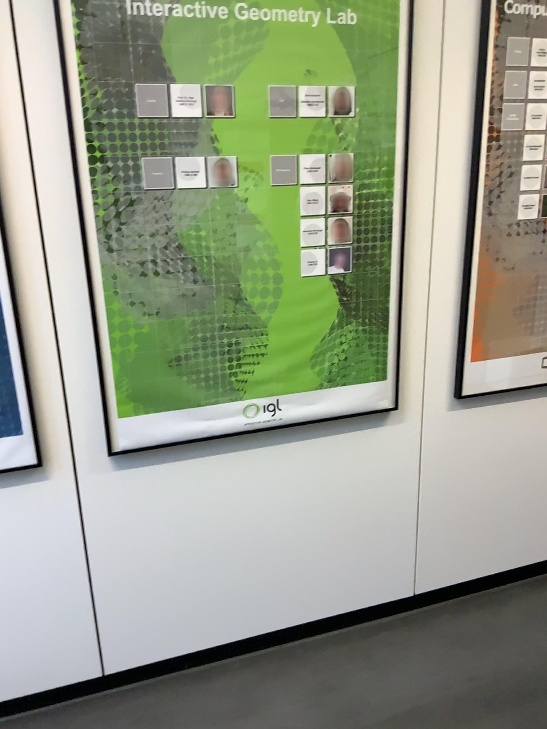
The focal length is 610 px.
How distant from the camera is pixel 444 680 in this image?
1957 millimetres

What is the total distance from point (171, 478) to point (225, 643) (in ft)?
2.21

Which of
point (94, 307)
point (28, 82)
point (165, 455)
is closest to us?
point (28, 82)

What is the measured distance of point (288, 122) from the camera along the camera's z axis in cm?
161

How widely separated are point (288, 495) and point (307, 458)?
0.14m

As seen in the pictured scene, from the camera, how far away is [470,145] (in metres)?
1.81

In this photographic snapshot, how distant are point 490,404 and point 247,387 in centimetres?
90

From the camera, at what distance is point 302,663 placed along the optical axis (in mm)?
2043

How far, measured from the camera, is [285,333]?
1773 mm

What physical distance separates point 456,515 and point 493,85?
145 cm

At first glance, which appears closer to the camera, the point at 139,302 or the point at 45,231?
the point at 45,231

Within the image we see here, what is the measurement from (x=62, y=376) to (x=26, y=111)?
26.1 inches

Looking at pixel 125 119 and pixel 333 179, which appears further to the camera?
pixel 333 179

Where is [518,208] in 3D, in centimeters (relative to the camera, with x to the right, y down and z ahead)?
(77, -46, 189)

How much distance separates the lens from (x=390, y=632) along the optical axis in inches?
85.1

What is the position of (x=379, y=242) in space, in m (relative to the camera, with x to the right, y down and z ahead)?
(0.31, -0.34, 1.78)

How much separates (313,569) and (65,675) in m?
0.85

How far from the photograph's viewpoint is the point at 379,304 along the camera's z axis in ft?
6.05

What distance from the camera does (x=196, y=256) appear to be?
64.0 inches

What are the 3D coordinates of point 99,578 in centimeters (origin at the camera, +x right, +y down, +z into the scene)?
(-52, 67, 183)

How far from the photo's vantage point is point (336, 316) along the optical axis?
181cm

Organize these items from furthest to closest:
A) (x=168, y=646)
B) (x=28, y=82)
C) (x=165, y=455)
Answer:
(x=168, y=646) > (x=165, y=455) > (x=28, y=82)
